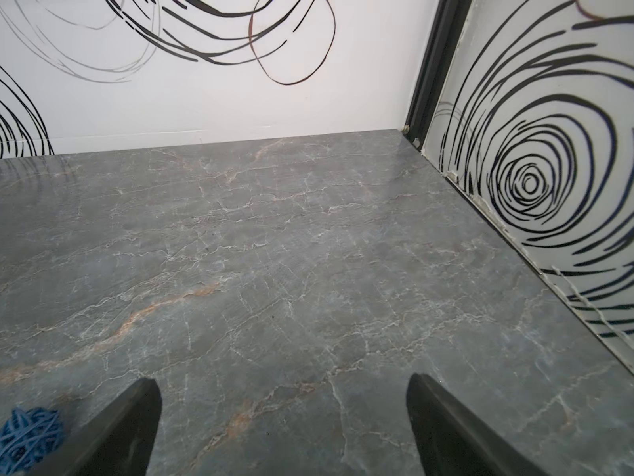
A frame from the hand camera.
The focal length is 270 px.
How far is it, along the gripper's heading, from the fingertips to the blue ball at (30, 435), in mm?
18 millimeters
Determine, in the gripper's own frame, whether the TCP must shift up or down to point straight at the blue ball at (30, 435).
down
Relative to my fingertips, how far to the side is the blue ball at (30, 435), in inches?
left by 5.3 inches
